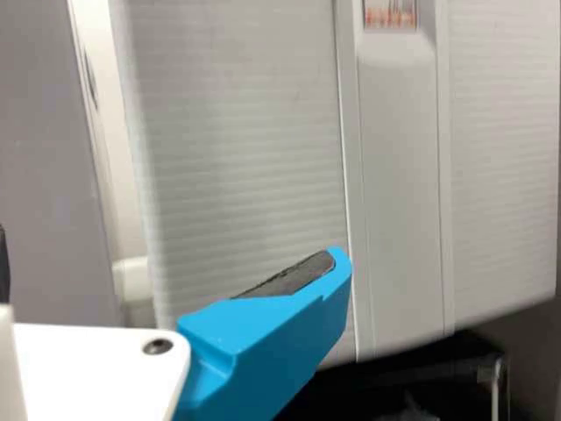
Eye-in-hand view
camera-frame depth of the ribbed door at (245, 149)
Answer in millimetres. About 221 millimetres.
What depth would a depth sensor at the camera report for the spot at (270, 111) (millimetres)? About 221 millimetres.
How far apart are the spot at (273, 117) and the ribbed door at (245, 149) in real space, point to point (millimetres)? About 24 millimetres.
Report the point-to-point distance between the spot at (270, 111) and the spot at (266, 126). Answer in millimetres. About 8 millimetres.
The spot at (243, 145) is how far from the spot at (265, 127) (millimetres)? About 16 millimetres.
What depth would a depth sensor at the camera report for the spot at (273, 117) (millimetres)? About 222 millimetres.
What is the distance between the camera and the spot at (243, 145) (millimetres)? About 221 millimetres.
